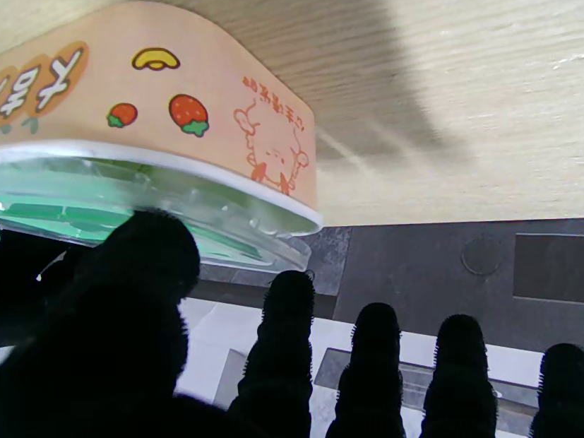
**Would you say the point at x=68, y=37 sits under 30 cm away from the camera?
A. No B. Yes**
B

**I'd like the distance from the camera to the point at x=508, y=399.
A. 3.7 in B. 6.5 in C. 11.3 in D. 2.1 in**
C

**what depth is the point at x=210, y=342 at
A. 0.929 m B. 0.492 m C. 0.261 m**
B

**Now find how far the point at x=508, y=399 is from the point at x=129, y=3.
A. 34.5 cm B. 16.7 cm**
A

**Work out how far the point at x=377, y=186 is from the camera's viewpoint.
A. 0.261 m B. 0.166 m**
A

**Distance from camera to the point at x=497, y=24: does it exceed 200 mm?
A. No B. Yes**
A

